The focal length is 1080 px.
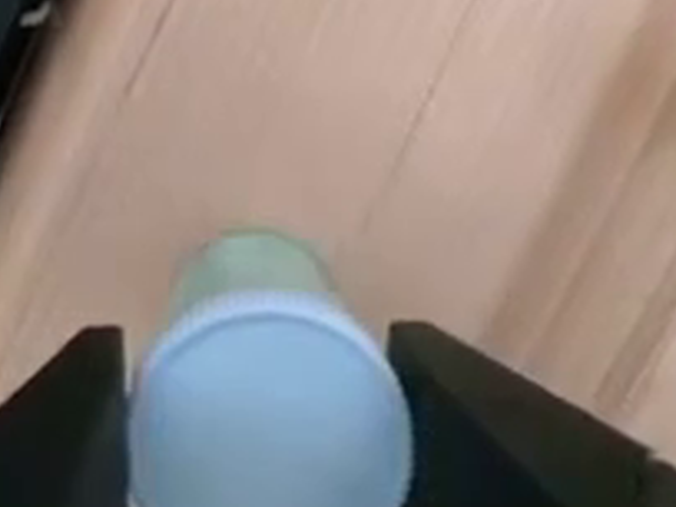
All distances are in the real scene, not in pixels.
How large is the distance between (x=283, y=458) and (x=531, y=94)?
8.0 centimetres

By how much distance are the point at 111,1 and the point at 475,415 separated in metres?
0.090

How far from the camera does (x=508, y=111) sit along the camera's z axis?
0.156 meters

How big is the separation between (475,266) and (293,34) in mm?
42

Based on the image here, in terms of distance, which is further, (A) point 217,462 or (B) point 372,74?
(B) point 372,74

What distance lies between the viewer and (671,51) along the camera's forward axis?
15.7cm

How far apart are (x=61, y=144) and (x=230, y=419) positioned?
0.237ft

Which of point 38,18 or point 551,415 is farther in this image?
point 38,18

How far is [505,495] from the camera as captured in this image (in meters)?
0.083

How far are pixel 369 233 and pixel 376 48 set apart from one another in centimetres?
2.6

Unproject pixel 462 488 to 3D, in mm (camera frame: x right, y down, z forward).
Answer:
(10, 19, 92)

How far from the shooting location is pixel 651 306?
16.1 centimetres

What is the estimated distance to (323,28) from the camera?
0.152m

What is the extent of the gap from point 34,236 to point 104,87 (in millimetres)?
24

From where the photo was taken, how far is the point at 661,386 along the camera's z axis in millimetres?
163

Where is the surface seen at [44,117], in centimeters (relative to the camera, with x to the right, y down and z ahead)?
(-4.3, -2.0, 15.2)

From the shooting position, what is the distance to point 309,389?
0.309ft

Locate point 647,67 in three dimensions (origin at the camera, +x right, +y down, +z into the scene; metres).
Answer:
(0.042, -0.026, 0.157)

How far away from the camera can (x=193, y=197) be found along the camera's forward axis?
0.154 metres

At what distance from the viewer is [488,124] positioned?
0.511ft

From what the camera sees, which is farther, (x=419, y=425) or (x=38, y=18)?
(x=38, y=18)
